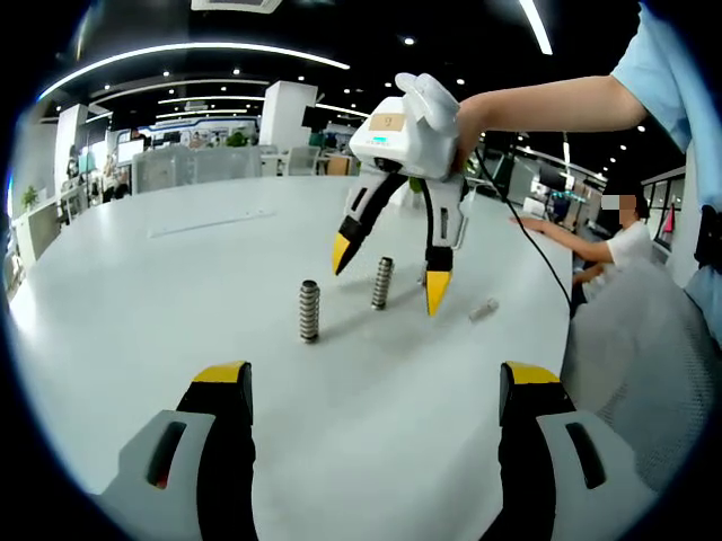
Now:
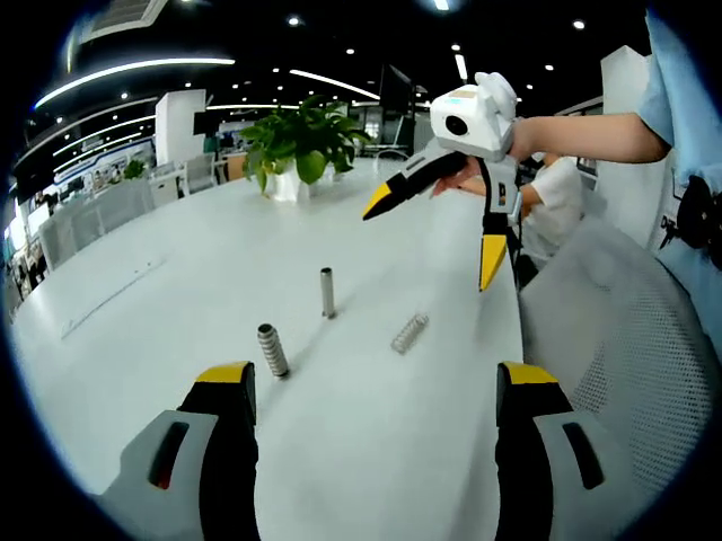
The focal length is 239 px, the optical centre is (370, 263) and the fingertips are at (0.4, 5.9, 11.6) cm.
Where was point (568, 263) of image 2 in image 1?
[610, 294]
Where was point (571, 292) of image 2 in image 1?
[610, 317]
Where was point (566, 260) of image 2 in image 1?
[610, 292]
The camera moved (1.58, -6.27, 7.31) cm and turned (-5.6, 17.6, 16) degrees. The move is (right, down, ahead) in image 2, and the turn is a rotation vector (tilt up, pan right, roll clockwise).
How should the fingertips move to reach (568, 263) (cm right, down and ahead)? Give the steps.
Match in image 1: (610, 294)
Lens distortion: too large to triangulate
Estimated depth ≈ 21.9 cm
Right of the camera ≈ 24.1 cm
Down from the camera ≈ 0.0 cm
Offset = (right, down, depth) - fingertips = (24.1, 0.0, 21.9) - (0.4, 5.9, 11.6) = (23.7, -5.9, 10.3) cm
Between the fingers? no
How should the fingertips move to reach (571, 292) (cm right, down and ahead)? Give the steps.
Match in image 1: (610, 317)
Lens distortion: too large to triangulate
Estimated depth ≈ 19.6 cm
Right of the camera ≈ 22.4 cm
Down from the camera ≈ 3.3 cm
Offset = (right, down, depth) - fingertips = (22.4, 3.3, 19.6) - (0.4, 5.9, 11.6) = (22.0, -2.6, 8.0) cm
Between the fingers? no
